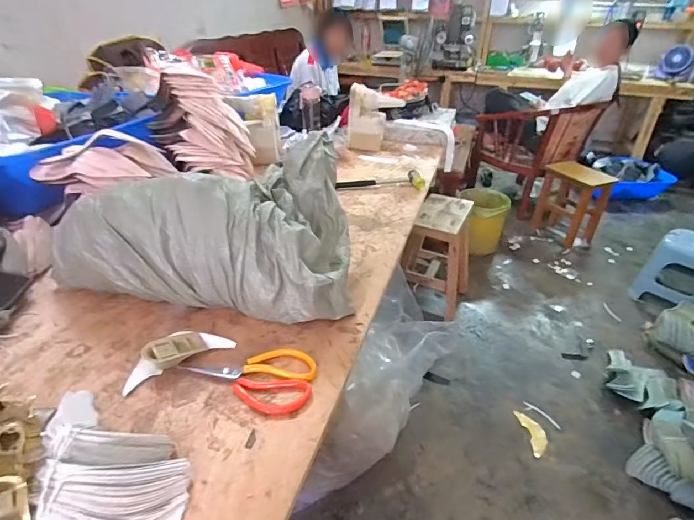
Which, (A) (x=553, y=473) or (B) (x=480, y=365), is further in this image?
(B) (x=480, y=365)

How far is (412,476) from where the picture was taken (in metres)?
1.18

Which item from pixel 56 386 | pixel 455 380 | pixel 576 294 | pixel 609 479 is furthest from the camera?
pixel 576 294

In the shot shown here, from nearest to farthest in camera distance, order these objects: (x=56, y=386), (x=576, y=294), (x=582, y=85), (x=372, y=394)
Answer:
(x=56, y=386), (x=372, y=394), (x=576, y=294), (x=582, y=85)

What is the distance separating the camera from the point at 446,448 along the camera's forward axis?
4.091ft

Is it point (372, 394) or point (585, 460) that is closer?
point (372, 394)

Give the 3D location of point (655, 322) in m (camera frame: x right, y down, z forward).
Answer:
(1.284, 0.260, 1.657)

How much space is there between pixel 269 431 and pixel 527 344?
55.17 inches

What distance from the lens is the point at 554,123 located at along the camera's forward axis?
7.374ft

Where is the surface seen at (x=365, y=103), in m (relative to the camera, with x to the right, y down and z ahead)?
(0.064, -0.539, 1.385)

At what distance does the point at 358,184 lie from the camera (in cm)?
119.0

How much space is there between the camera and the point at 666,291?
1817 millimetres

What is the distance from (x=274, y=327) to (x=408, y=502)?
77.4 centimetres

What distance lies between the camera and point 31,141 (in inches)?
37.61

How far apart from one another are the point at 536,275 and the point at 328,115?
129.0 cm

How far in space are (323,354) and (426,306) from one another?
52.01 inches

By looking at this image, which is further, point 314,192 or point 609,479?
point 609,479

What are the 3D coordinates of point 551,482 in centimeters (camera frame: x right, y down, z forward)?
(58.6, 63.7, 114.5)

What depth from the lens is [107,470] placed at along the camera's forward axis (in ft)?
1.31

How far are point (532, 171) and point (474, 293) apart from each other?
112.7 centimetres

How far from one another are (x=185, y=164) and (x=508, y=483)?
1.24 m

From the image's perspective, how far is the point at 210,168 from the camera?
3.409 ft

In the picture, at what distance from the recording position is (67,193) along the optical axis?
0.88 m
